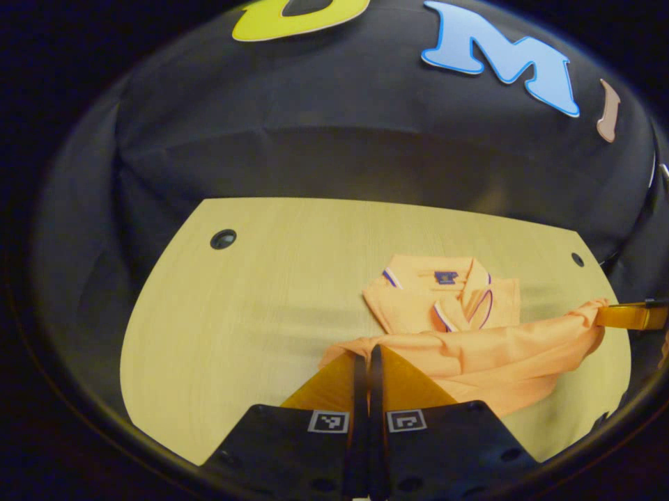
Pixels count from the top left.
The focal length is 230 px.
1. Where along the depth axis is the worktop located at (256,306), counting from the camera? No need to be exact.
32 centimeters, roughly.
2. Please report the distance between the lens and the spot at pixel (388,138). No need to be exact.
Close to 40 centimeters.
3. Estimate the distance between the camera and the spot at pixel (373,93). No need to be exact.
The depth is 33 centimeters.
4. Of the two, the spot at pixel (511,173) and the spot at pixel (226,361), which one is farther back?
The spot at pixel (511,173) is further away.
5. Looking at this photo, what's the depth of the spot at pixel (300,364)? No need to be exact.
I'd say 25 centimeters.
